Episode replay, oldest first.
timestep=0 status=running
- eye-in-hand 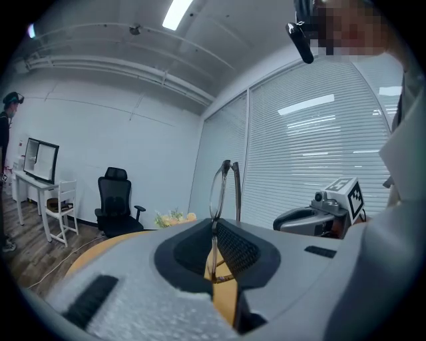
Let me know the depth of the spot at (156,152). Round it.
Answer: 5 ft
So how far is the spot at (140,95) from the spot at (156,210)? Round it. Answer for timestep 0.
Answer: 7 ft
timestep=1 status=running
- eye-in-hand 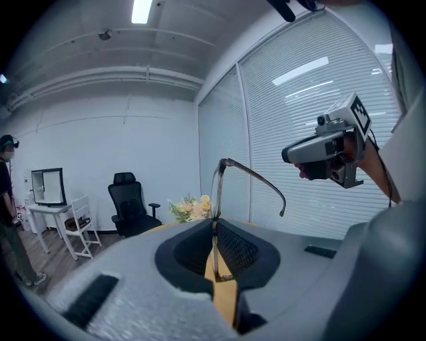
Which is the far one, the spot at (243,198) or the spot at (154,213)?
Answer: The spot at (154,213)
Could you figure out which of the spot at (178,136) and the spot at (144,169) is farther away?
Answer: The spot at (178,136)
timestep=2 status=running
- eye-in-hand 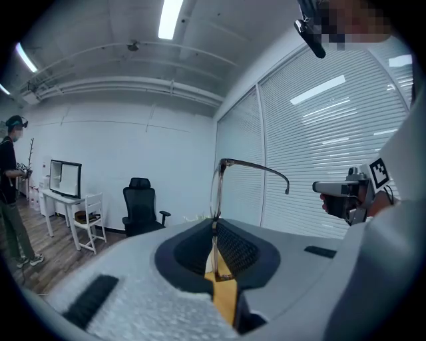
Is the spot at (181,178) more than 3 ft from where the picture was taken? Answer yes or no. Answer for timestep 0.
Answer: Yes
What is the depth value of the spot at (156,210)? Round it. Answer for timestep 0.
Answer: 5 ft
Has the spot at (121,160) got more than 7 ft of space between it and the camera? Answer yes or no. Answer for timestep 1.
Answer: No
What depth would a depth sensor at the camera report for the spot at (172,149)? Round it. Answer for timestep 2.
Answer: 6 ft
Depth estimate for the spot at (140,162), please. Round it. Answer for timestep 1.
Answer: 5 ft
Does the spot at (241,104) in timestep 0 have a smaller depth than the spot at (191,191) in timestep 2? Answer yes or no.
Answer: Yes
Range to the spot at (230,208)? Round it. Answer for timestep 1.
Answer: 4 ft
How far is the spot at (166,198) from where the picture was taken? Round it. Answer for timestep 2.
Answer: 6 ft
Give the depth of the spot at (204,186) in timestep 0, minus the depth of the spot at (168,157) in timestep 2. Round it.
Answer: -1 ft
